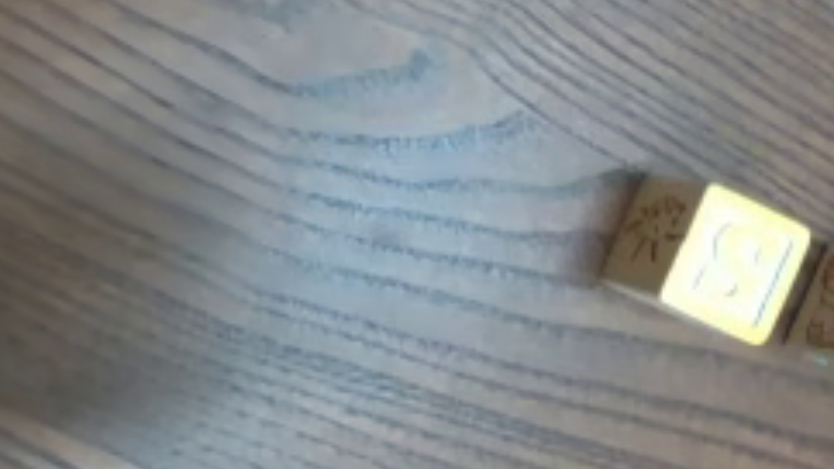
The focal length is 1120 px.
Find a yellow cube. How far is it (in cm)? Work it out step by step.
Pixel: (711, 256)
Endpoints: (624, 219), (793, 288)
Size in pixels = √((793 − 624)² + (288 − 219)²) = 183 px
True size ≈ 4.2 cm
Depth = focal length × true size / size in pixels = 1120 × 4.2 / 183 = 25.7 cm
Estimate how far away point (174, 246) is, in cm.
26.9
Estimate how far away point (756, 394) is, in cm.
30.1
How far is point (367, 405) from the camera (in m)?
0.28
